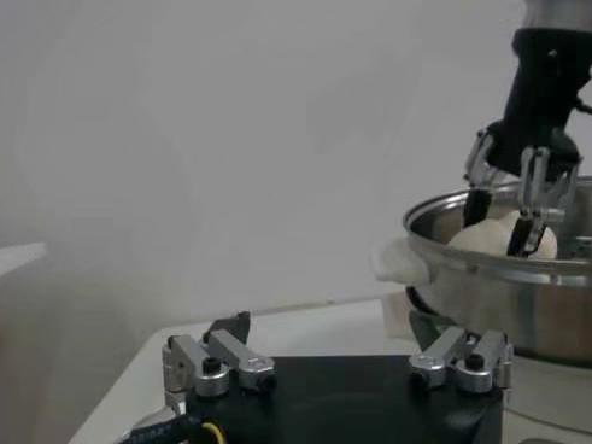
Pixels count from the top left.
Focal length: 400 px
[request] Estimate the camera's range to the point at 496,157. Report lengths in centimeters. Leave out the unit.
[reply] 34.8
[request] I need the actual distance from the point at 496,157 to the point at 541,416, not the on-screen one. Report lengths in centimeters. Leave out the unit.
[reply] 21.1
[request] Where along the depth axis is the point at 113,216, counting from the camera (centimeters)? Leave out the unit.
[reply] 71.3
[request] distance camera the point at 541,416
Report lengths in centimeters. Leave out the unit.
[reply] 27.5
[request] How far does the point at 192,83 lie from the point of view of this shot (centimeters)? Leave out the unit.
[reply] 65.5
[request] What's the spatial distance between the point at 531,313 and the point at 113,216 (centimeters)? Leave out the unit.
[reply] 66.6
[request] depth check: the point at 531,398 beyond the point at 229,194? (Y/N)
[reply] N.
